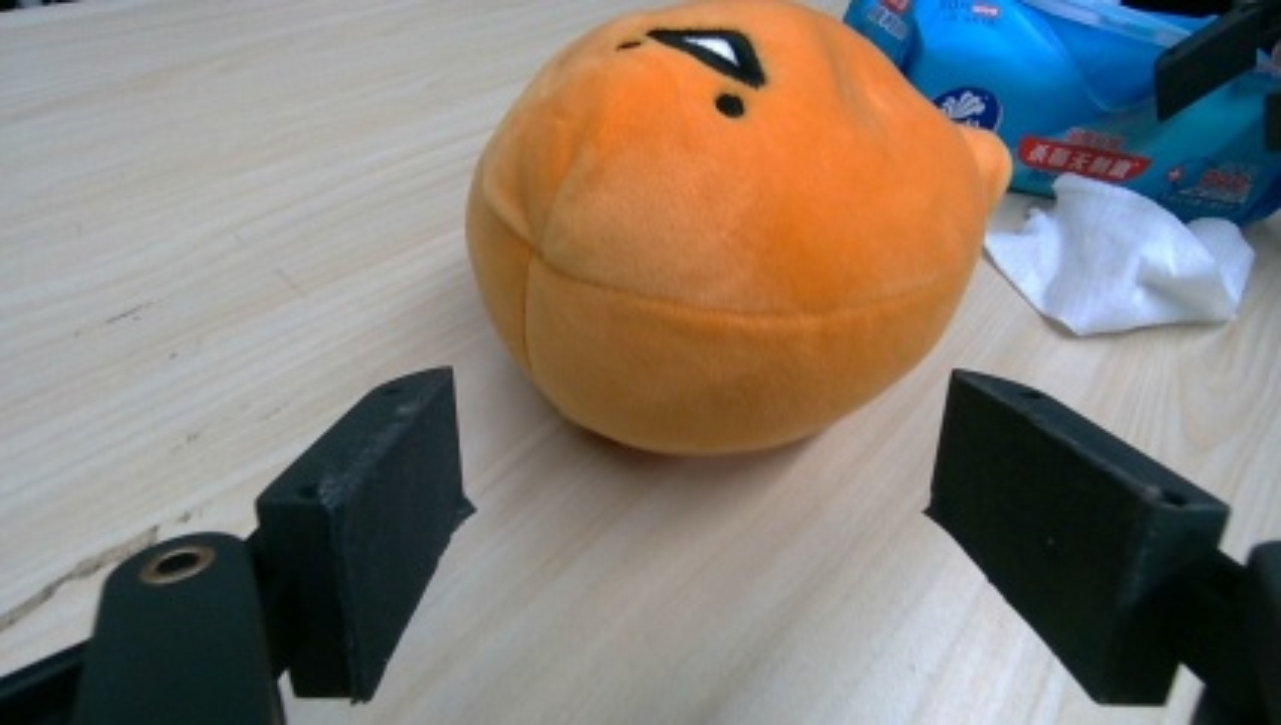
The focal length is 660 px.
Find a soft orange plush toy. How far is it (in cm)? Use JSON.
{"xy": [732, 203], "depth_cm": 12.4}
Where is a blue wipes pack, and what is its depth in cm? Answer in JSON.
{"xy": [1028, 67], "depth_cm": 28.3}
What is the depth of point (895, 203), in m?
0.137
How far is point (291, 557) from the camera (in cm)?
6.4
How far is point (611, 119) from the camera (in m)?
0.125
